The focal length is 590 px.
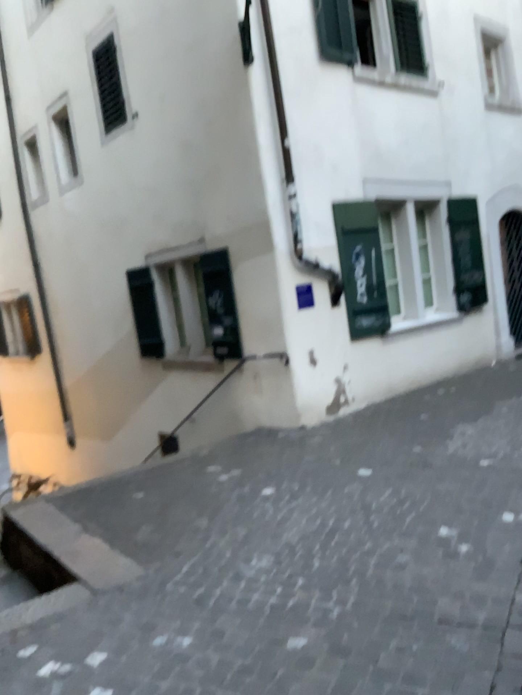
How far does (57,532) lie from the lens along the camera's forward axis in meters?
4.49

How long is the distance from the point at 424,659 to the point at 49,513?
11.7ft

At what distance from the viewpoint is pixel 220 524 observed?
417cm

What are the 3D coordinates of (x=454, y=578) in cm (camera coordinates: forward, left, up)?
(307, -102, -125)

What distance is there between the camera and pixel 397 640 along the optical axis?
2.54 m

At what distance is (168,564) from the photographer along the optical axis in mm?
3627

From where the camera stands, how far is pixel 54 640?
2.88m

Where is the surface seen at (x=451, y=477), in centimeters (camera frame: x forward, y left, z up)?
(457, -149, -108)

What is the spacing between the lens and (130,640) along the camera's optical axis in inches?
109

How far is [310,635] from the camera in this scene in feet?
8.69

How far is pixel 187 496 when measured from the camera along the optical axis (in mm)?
4879

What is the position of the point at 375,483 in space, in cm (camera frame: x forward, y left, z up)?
(462, -91, -113)

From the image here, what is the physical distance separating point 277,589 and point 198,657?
0.66 m

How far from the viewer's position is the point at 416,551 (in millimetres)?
3418
